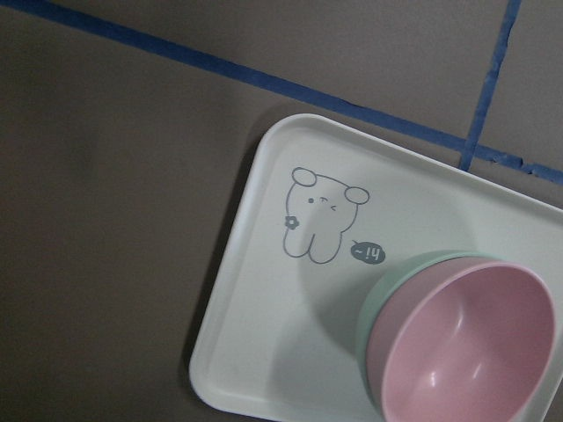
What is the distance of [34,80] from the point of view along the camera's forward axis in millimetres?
247

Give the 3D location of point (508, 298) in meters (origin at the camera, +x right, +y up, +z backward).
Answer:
(0.155, -0.058, -0.279)

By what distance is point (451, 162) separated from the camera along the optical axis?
0.308 metres

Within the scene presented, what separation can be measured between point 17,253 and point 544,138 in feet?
1.279

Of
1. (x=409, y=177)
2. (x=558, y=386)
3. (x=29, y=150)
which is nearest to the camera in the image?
(x=29, y=150)

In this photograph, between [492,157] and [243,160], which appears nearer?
[243,160]

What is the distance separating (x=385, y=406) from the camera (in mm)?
237

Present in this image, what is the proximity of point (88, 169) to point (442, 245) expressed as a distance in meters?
0.260

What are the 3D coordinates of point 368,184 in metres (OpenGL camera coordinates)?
(0.063, 0.021, -0.297)

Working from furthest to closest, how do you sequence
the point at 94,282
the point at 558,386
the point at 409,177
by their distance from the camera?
the point at 558,386 → the point at 409,177 → the point at 94,282

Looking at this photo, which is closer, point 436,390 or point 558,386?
point 436,390

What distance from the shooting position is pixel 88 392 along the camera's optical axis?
0.951ft

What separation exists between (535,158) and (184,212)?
0.272 m

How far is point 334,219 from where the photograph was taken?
0.298 meters

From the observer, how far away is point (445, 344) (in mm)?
314

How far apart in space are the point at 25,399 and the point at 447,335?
1.015 ft

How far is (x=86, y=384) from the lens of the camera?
0.289 m

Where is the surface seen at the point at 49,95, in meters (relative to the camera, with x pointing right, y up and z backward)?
(-0.142, 0.072, -0.250)

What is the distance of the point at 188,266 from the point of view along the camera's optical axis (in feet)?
0.937

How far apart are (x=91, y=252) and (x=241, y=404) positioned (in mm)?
156

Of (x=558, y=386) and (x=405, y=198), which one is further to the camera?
(x=558, y=386)

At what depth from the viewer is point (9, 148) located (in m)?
0.251
